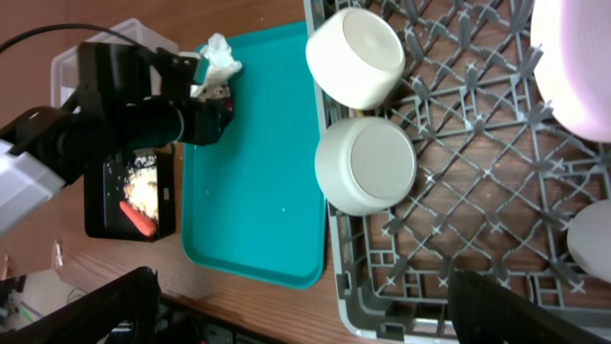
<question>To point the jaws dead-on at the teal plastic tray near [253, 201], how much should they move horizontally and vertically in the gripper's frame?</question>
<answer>8.7 centimetres left; 19.8 centimetres down</answer>
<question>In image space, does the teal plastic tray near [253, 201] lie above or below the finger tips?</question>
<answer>above</answer>
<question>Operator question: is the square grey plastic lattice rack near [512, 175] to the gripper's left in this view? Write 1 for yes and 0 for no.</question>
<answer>0</answer>
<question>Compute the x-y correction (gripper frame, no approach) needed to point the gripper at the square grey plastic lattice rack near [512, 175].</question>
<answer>23.8 centimetres right; 8.0 centimetres down</answer>
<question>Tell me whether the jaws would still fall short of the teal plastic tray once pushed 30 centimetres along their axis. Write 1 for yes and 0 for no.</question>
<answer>1</answer>
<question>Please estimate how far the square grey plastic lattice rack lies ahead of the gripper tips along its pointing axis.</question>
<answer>~24.8 centimetres</answer>
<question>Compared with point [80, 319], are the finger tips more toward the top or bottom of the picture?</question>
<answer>top</answer>
